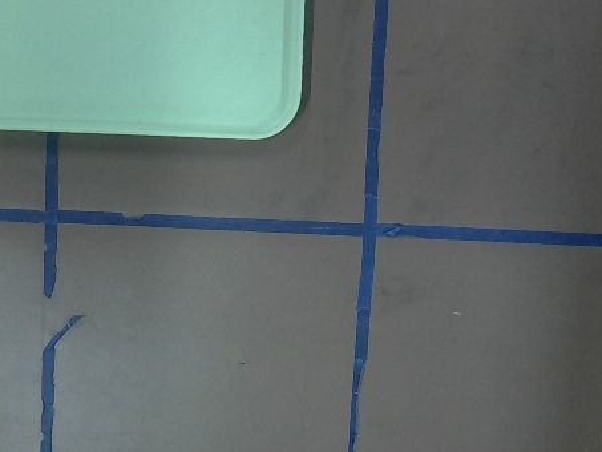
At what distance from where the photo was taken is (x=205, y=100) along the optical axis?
1.510 feet

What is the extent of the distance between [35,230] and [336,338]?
245 mm

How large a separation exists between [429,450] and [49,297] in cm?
31.8

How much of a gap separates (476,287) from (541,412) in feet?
0.37

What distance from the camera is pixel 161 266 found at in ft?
1.53

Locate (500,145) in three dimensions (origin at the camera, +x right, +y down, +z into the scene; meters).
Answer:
(0.149, -0.060, 0.472)

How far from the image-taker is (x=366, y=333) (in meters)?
0.47

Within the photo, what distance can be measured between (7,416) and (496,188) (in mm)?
417

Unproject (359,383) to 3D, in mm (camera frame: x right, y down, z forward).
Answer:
(45, 122, 476)

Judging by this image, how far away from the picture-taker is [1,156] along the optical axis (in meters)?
0.46

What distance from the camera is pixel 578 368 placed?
1.578 ft

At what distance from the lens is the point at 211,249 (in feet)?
1.53

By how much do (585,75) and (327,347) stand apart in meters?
0.28

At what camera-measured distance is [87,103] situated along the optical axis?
45.7cm

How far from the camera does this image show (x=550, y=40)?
47.0 cm

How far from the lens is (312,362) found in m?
0.47

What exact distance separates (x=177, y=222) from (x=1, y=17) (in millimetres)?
197

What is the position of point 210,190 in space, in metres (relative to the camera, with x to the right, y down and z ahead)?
(-0.068, -0.027, 0.466)
